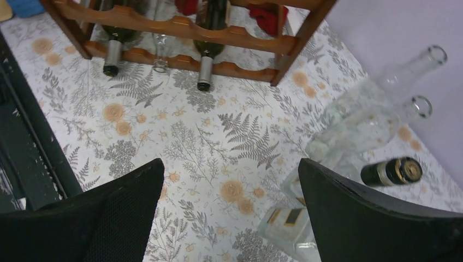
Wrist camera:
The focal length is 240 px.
- How far ahead of the fingertips, in the direction they point, is the wine bottle @ (213, 13)? Report lengths in meters.
- 0.432 meters
- How far do the fingertips need to slide left or right to match up with the black cap @ (110, 69)? Report lengths in meters.
- left: 0.246 meters
- fingertips to the rack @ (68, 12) under 1 meter? True or false?
- true
- is the gripper right of the wine bottle @ (213, 13)
True or false?
- true
- How far does the hand have to reach forward to get level with the black cap @ (110, 69)? Report lengths in meters.
- 0.316 meters
